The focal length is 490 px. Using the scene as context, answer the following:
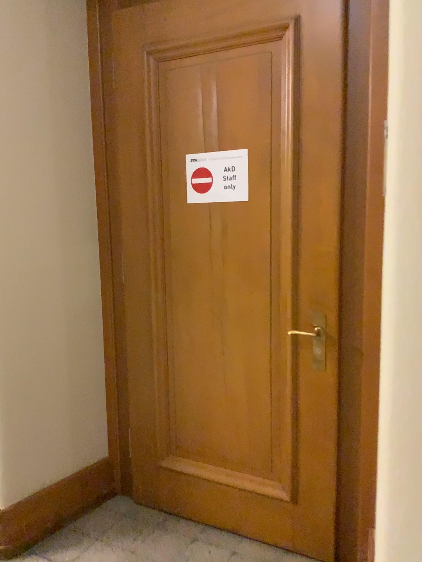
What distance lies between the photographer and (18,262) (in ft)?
6.95

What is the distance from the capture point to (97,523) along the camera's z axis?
2.38 metres

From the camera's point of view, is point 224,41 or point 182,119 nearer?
point 224,41

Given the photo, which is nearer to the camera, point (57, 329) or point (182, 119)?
point (182, 119)

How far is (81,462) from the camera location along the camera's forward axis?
249 centimetres

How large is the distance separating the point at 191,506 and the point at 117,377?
727 millimetres

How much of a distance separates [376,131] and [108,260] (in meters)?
1.37

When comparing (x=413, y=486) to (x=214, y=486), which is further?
(x=214, y=486)

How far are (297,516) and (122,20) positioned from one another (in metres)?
2.35

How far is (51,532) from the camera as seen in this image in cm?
231

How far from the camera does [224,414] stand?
2.23 m

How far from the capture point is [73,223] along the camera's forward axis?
7.71 ft

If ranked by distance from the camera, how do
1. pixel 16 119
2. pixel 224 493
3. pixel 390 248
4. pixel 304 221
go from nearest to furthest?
pixel 390 248 < pixel 304 221 < pixel 16 119 < pixel 224 493

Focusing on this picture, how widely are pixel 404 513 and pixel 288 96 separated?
1469 mm

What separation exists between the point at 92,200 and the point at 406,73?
1.62m

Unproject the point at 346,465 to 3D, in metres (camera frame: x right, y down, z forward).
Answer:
(0.56, 0.76, 2.01)

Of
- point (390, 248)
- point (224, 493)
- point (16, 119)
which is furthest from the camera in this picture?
point (224, 493)

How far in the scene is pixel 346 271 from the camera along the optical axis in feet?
6.24

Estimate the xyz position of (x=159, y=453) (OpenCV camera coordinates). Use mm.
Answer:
(-255, 858, 2439)

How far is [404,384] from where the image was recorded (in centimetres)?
128

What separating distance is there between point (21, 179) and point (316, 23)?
1345 millimetres

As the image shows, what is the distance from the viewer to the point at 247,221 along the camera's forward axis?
2.05 metres

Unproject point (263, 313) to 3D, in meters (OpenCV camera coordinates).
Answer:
(0.22, 0.14, 2.06)
